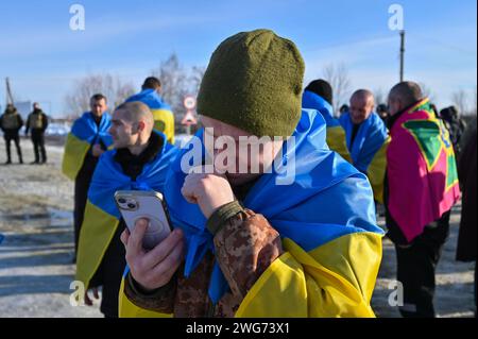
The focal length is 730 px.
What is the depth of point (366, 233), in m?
1.54
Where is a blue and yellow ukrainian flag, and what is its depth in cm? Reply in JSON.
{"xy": [303, 229], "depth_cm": 154.7}
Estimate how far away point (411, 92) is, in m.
4.10
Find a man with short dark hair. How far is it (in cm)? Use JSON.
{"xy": [419, 195], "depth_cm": 382.6}
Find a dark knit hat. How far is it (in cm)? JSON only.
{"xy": [254, 84], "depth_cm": 153.2}
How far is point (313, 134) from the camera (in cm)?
170.0
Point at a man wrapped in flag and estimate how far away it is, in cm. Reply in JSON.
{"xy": [258, 210], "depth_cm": 159.7}
